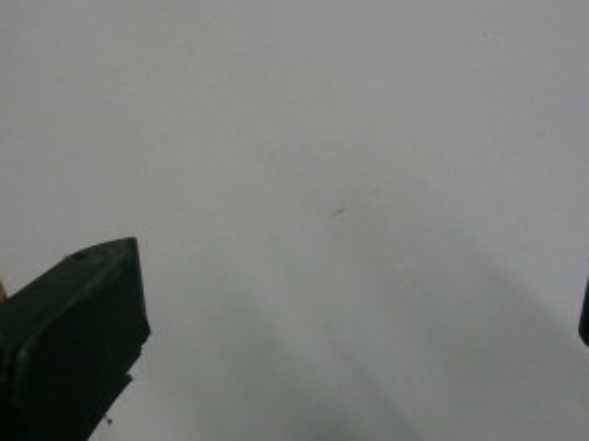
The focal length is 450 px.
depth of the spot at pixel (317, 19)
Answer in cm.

About 25.3 centimeters from the camera.

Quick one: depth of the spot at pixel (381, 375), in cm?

14.7 centimeters from the camera.

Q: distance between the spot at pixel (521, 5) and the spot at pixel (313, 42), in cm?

Roughly 12.4 centimeters in a straight line.

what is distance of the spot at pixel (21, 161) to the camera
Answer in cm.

Maybe 20.6 centimeters.

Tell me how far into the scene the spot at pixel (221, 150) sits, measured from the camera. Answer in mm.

Close to 203 millimeters.

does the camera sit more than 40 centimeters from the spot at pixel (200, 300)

no

